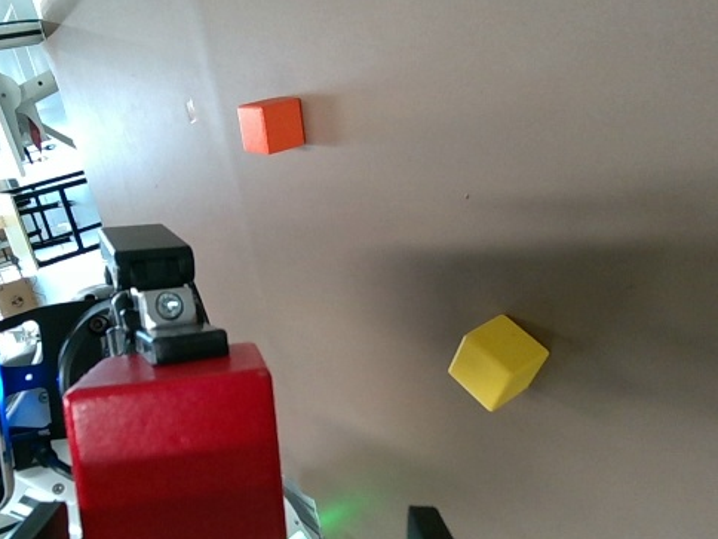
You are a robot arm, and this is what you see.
Prompt: If a depth map placed the yellow cube located at (497,360) at the distance where the red block located at (175,444) really is, would the mapped distance for the yellow cube located at (497,360) be too low or too high?
Response: too low

Prompt: Switching sharp focus from the red block located at (175,444) to the yellow cube located at (497,360), should the focus distance move nearer or farther?
Response: farther

Prompt: Swinging the camera right or left: which one points it more at the red block located at (175,444)?
Response: left

Prompt: If the red block located at (175,444) stays put and the yellow cube located at (497,360) is nudged so they touch, which way is the yellow cube located at (497,360) nudged, right or left, as the camera sees it?
Response: left

